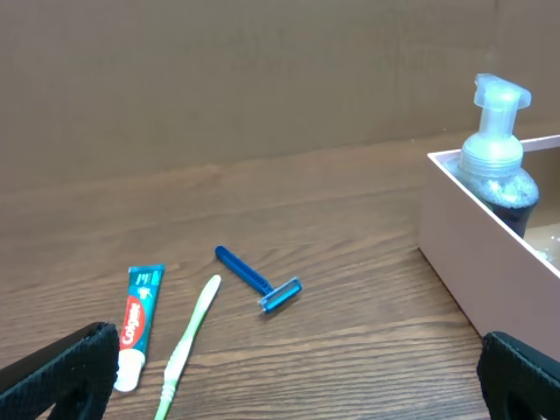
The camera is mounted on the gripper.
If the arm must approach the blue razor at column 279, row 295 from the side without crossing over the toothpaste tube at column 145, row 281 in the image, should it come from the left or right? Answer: Right.
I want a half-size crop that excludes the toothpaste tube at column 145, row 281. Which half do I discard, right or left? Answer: Left.
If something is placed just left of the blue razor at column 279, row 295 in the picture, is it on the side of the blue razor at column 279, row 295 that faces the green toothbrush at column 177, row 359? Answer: Yes.
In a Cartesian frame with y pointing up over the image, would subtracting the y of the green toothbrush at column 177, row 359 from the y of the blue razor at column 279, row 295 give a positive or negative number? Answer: Positive.
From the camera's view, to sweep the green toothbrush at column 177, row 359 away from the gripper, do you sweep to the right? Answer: No.
